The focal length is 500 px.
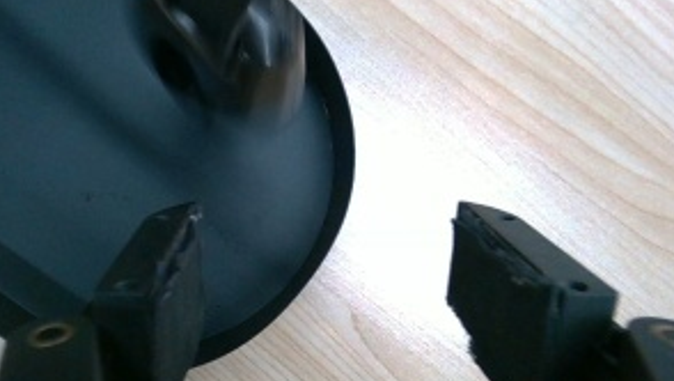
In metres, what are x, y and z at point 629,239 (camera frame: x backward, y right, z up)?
(-0.236, 0.129, -0.022)

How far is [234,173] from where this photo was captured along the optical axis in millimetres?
200

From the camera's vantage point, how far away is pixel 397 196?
0.215 m

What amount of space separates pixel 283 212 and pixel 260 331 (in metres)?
0.049

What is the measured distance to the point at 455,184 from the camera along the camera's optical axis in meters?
0.220

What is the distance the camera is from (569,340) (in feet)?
0.243

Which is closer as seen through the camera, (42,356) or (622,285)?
(42,356)

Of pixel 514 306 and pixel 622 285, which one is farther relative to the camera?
pixel 622 285

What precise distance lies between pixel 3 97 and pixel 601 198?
0.255 metres

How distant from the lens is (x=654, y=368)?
0.211 ft

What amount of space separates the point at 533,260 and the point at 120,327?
2.50 inches

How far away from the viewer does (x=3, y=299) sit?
0.179 meters

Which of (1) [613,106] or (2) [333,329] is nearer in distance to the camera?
(2) [333,329]

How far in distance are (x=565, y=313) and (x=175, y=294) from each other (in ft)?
0.191

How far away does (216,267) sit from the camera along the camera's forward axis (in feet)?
0.646

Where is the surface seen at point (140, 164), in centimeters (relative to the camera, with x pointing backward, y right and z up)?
(-19.2, -7.8, 1.1)

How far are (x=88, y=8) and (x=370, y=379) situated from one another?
7.47 inches

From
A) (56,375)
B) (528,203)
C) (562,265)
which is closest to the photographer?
(56,375)

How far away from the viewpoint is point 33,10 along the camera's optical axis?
0.186 metres

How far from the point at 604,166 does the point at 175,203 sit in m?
0.187

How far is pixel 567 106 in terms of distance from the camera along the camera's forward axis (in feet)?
0.762

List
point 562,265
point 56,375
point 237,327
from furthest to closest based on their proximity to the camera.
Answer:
point 237,327
point 562,265
point 56,375

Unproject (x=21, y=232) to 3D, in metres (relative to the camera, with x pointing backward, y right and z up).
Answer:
(-0.182, -0.123, -0.016)
